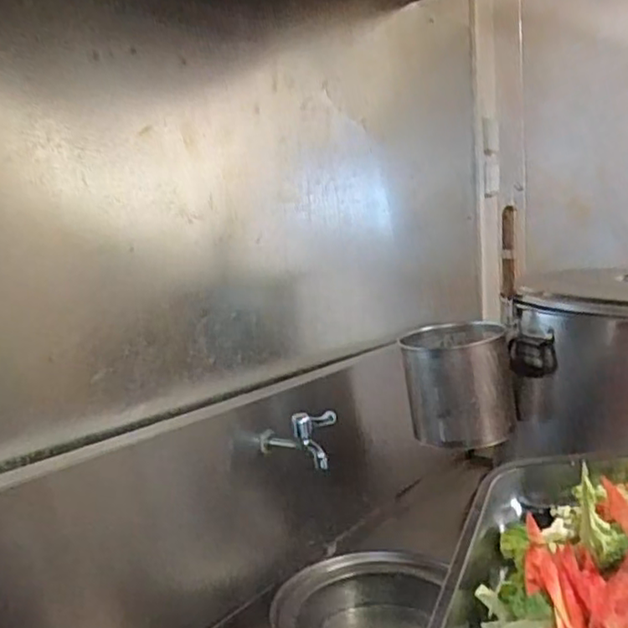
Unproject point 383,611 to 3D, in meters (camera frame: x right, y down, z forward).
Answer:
(0.106, 0.458, 0.979)

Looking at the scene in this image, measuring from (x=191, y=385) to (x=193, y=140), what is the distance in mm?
402

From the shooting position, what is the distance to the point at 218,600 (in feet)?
3.23

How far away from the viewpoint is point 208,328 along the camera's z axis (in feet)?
3.40

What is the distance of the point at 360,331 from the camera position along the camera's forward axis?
1.80m

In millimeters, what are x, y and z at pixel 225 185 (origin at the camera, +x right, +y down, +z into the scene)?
(-157, -229, 1131)

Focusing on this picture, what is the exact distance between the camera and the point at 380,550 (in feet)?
3.63

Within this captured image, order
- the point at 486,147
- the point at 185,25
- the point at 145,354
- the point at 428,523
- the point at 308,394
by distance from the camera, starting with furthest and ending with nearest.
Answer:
the point at 486,147 > the point at 428,523 > the point at 308,394 > the point at 185,25 > the point at 145,354

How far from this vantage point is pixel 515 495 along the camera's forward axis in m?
0.62

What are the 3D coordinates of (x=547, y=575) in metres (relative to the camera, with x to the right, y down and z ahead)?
(0.167, 0.187, 0.455)

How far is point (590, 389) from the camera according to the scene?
41.72 inches

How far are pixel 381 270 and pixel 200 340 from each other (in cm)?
76.4

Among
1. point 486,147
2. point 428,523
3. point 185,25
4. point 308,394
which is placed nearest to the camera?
point 185,25

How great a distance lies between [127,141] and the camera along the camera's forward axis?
0.93m

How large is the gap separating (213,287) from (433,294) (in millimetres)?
985

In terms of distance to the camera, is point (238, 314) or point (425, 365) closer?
point (425, 365)

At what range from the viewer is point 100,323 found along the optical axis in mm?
890

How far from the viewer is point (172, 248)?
1.00 m

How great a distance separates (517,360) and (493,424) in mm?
121

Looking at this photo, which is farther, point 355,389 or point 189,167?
point 355,389

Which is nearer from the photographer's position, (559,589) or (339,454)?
(559,589)

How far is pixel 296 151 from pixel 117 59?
0.39 meters

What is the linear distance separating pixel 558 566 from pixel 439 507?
103.8 cm
